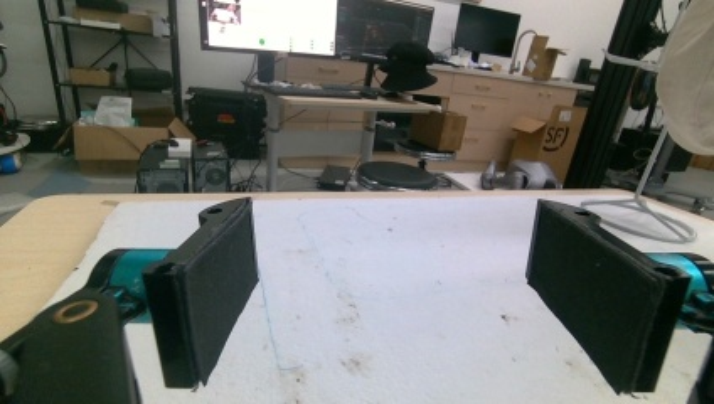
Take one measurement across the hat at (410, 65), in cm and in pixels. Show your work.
Actual size ~ 23.6 cm
Opposite edges: (381, 70), (431, 62)
Size in the image = sqrt((431 - 381)**2 + (70 - 62)**2) = 51 px
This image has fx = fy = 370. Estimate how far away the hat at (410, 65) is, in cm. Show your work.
Depth = focal length * actual size / size in the image = 370 * 23.6 / 51 = 171.2 cm
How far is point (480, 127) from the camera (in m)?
3.093
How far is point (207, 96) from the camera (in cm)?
258.9
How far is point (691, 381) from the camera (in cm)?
23.1
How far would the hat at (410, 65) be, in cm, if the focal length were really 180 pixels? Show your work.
Depth = focal length * actual size / size in the image = 180 * 23.6 / 51 = 83.3 cm
